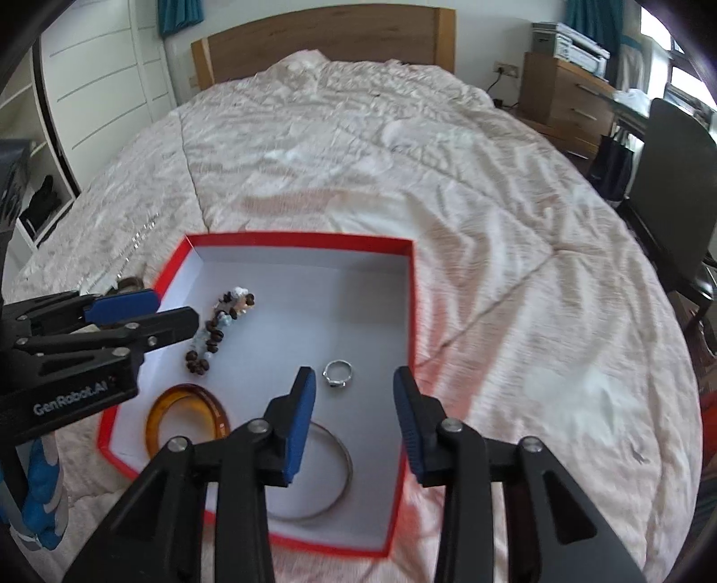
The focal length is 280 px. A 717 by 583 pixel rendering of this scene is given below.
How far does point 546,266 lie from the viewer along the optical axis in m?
0.218

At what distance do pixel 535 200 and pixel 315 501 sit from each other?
15.13 inches

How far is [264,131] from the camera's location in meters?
0.495

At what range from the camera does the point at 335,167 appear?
358 mm

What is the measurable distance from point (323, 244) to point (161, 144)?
847 mm

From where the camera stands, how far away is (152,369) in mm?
178

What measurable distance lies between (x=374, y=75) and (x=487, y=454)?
1.166 m

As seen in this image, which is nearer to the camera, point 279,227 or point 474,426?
point 474,426

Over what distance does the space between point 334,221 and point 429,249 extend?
3.88 inches

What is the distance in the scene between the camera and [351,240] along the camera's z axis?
0.202 meters

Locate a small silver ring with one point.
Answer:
(339, 373)

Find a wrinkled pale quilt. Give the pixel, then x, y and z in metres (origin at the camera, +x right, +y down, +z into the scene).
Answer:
(358, 134), at (0.008, -0.313, 0.446)

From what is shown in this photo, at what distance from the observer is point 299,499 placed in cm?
13.2

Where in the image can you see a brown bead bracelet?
(217, 324)

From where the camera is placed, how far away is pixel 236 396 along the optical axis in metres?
0.171

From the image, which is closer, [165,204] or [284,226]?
[284,226]

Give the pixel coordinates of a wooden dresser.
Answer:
[564, 98]

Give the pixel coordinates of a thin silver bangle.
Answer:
[340, 475]

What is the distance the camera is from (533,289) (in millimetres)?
198

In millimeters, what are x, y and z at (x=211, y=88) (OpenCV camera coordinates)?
(-808, -1205, 1036)

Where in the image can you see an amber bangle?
(186, 422)

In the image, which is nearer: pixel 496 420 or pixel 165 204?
pixel 496 420

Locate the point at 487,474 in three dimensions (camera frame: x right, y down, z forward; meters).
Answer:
(0.034, 0.044, 0.054)
